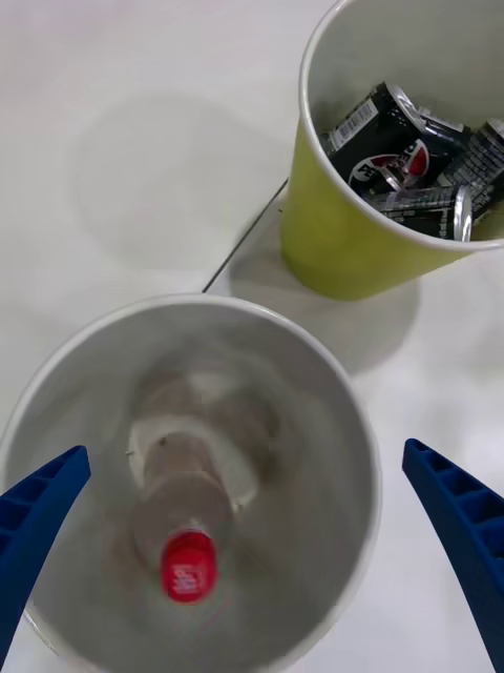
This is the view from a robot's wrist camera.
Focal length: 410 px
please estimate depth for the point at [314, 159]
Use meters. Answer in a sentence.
The estimated depth of the point at [314, 159] from the camera is 0.246 meters.
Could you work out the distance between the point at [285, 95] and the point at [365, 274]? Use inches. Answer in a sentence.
Taking depth into account, the point at [285, 95] and the point at [365, 274] are 12.7 inches apart.
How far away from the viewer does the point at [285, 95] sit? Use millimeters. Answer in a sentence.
The estimated depth of the point at [285, 95] from the camera is 524 millimeters.
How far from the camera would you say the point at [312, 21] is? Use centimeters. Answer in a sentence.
Measured from the camera, the point at [312, 21] is 55.0 centimeters away.
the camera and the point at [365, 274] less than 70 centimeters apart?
yes
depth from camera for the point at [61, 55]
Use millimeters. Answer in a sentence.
The distance between the lens and the point at [61, 55] is 491 millimeters.
